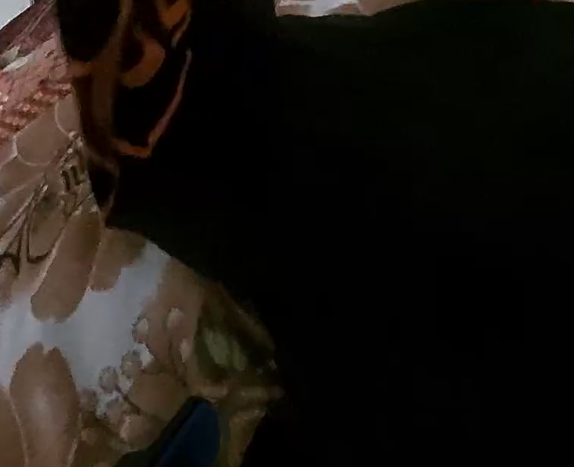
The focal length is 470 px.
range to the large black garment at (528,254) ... 149 millimetres
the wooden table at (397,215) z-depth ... Not in the image
